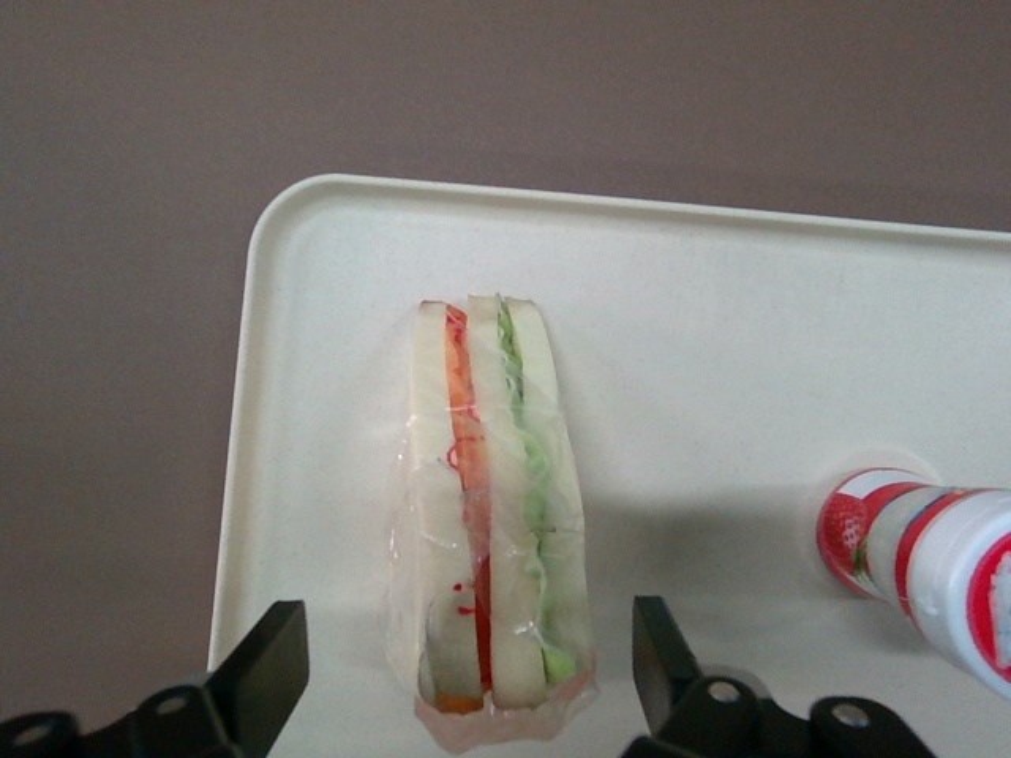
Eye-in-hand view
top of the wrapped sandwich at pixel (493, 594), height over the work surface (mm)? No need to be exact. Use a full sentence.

Measured up from the work surface, the highest point of the wrapped sandwich at pixel (493, 594) is at 105 mm.

